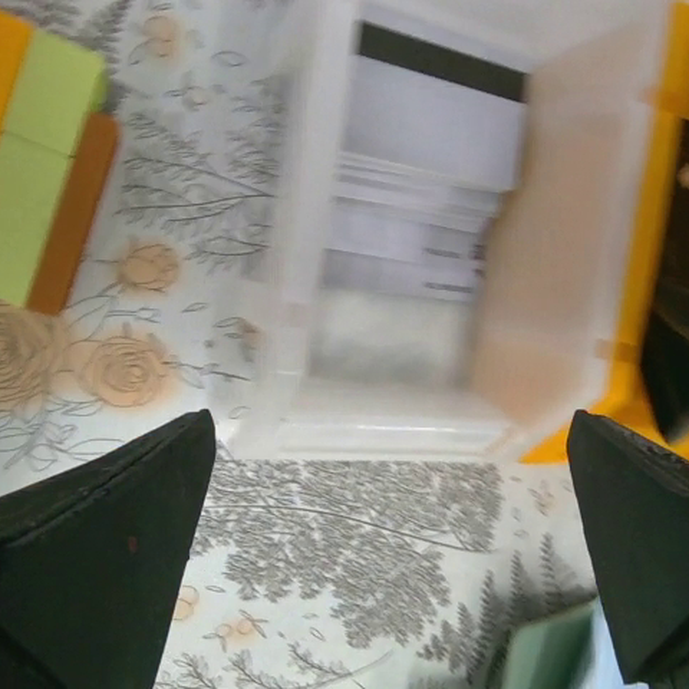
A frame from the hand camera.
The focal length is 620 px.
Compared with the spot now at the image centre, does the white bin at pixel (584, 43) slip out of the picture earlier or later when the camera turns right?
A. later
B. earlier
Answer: A. later
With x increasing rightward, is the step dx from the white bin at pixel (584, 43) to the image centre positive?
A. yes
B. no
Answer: B. no
